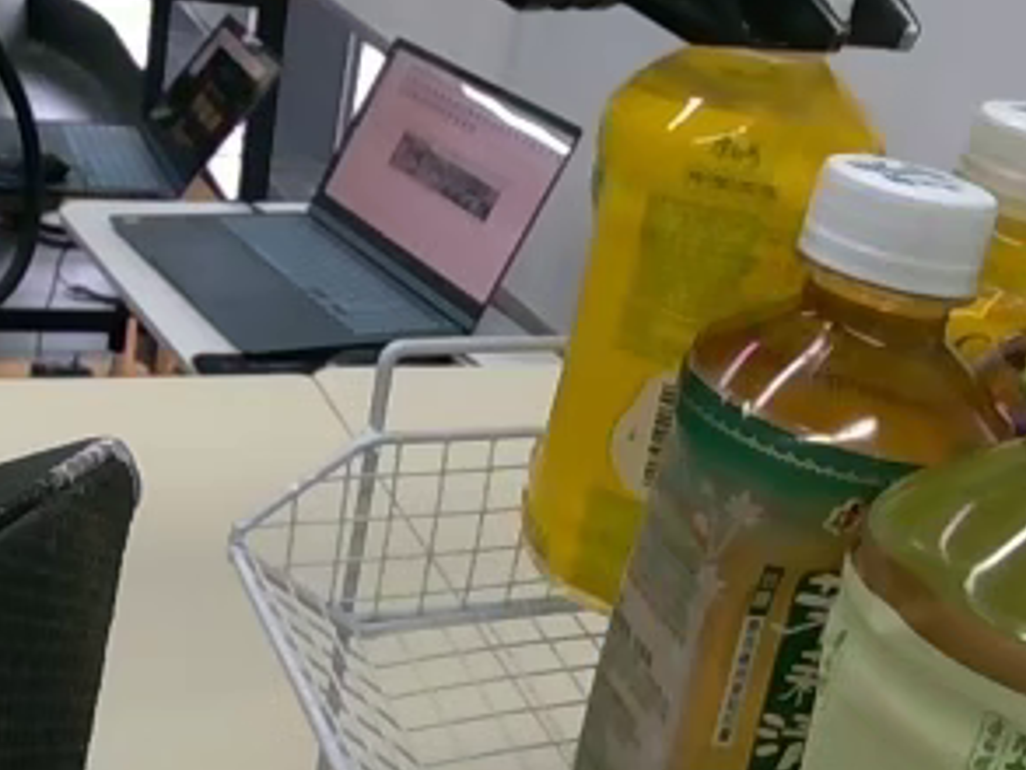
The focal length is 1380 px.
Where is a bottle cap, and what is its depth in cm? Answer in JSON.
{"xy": [894, 225], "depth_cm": 21.1}
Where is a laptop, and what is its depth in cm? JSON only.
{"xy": [404, 246], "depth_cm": 132.7}
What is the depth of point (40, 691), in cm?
8.1
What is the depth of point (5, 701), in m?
0.075
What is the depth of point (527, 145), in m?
1.259
